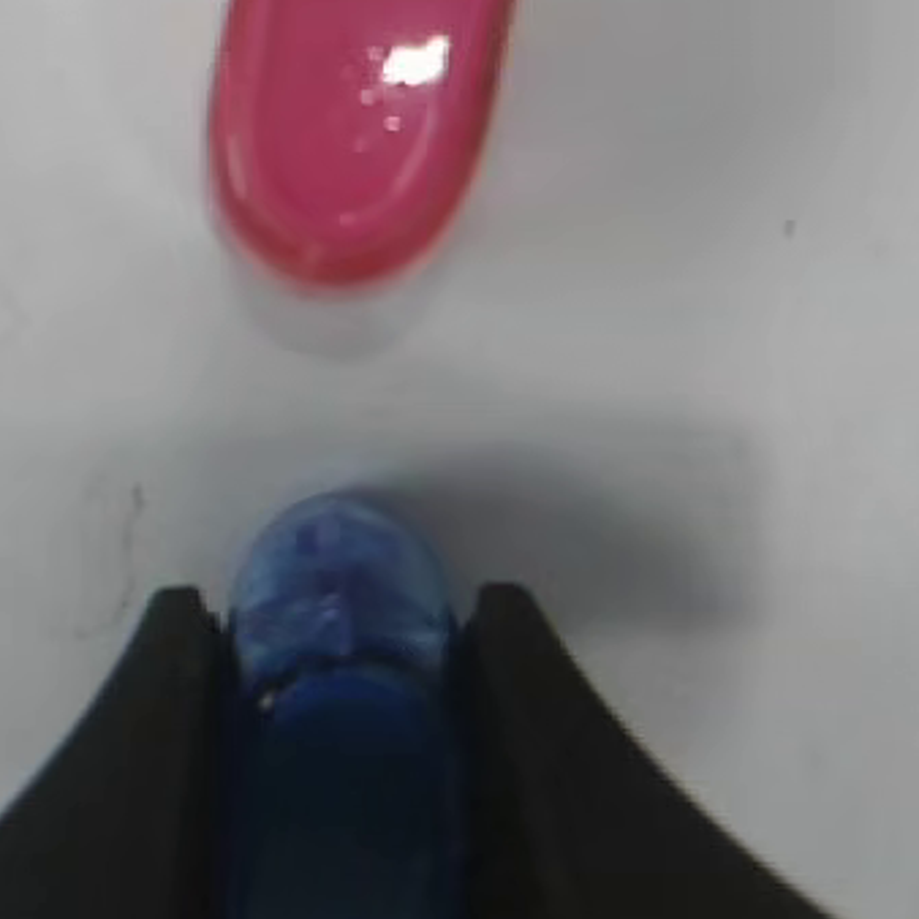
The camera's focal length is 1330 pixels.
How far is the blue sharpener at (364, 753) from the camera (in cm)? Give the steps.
Actual size ≈ 1.7 cm
Opposite edges: (231, 750), (457, 756)
Apparent size = √((457 - 231)² + (756 - 750)²) = 226 px
Distance from the camera = focal length · actual size / apparent size = 1330 · 1.7 / 226 = 10.0 cm
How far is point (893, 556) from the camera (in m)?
0.13
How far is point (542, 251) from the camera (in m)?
0.13
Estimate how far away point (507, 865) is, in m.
0.09
